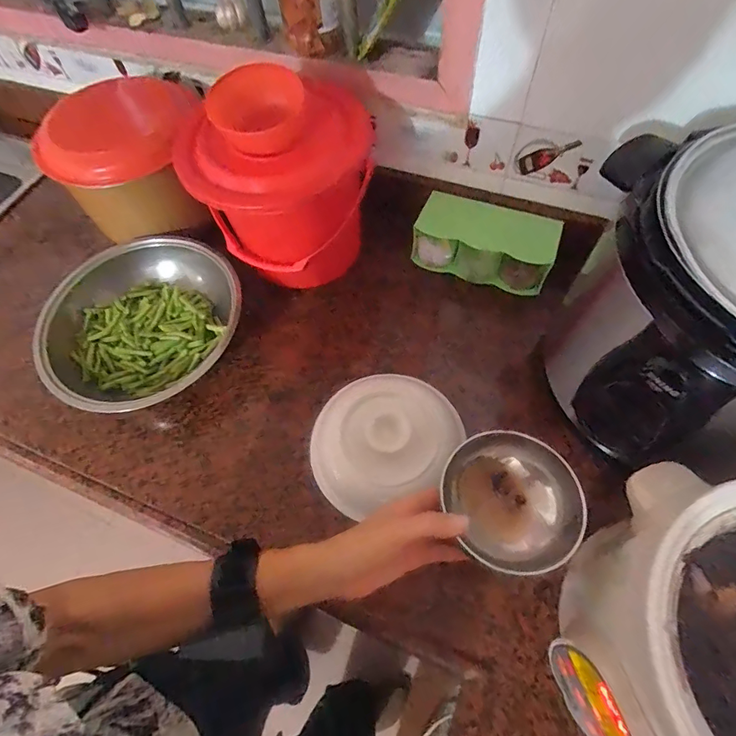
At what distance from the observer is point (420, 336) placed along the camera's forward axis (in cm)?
63.7

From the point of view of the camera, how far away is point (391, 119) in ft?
2.027

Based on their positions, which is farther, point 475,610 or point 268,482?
point 268,482

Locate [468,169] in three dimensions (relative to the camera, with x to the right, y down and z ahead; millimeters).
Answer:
(147, -293, 633)

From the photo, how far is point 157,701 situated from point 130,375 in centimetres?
39.9

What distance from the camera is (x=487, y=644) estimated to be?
456 mm

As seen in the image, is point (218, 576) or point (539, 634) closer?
point (218, 576)

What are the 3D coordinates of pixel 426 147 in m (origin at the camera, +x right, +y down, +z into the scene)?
(0.084, -0.318, 0.618)

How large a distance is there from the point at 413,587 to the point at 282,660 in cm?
63.8

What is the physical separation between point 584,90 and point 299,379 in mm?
503

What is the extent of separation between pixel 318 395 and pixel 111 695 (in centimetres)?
36.2

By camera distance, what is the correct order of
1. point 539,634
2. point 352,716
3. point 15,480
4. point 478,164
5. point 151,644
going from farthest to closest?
point 15,480
point 352,716
point 478,164
point 539,634
point 151,644

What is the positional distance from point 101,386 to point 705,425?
2.291 feet

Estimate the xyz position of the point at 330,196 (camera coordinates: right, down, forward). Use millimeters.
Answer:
(-43, -195, 489)

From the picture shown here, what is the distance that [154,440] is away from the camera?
23.00 inches

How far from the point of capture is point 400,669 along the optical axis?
1.066 meters

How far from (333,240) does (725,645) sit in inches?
21.35

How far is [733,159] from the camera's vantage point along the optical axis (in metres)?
0.359

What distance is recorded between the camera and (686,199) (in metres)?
0.354

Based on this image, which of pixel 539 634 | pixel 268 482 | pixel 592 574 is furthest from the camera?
pixel 268 482

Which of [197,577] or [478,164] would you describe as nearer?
[197,577]

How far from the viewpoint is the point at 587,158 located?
21.91 inches

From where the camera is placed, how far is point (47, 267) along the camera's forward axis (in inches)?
41.89
